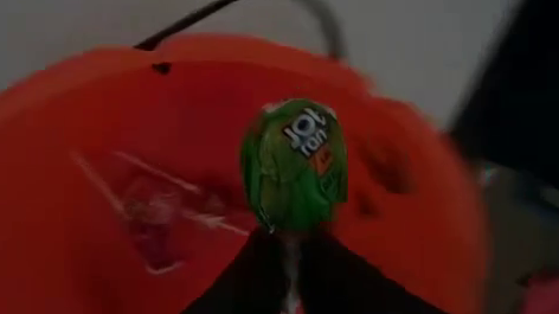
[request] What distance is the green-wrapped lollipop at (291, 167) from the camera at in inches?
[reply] 3.6
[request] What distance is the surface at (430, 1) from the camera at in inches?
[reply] 9.8
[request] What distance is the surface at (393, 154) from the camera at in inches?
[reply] 5.8
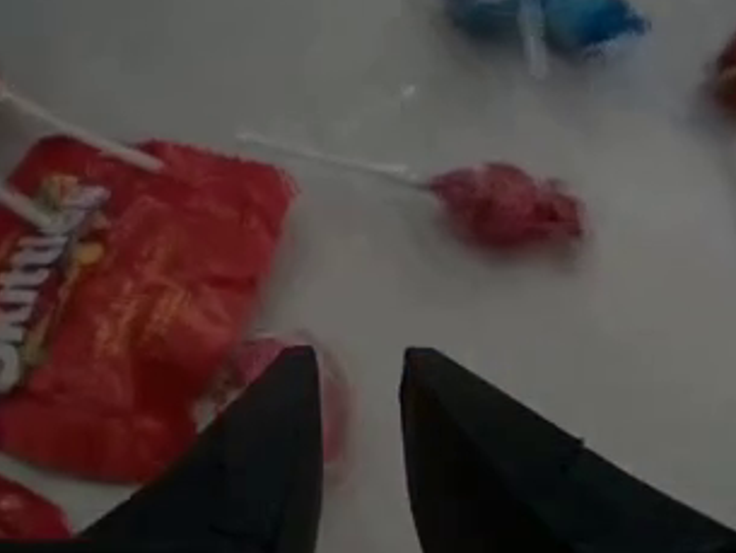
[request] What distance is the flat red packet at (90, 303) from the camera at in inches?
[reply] 6.4
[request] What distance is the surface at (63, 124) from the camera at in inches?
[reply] 8.0
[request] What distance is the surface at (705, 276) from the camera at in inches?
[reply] 8.3
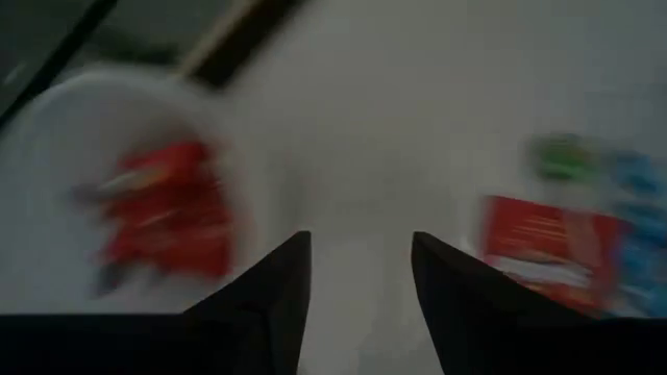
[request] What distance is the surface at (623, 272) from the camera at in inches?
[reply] 8.7
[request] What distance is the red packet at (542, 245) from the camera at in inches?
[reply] 9.3
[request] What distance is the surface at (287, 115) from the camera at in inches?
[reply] 10.5
